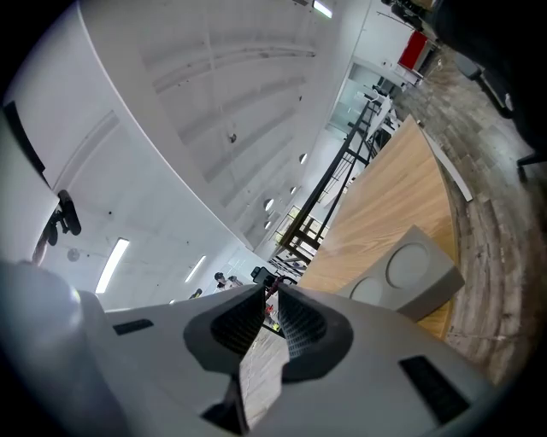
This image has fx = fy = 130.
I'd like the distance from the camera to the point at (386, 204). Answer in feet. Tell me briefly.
About 1.3 ft from the camera.
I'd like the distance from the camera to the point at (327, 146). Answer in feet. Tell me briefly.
About 18.1 ft from the camera.
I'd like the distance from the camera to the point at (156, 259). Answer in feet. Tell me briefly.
About 10.2 ft from the camera.
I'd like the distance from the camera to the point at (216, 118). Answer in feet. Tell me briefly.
About 7.4 ft from the camera.
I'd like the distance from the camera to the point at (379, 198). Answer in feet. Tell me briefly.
About 1.5 ft from the camera.
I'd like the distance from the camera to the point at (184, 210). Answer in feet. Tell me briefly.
About 10.5 ft from the camera.
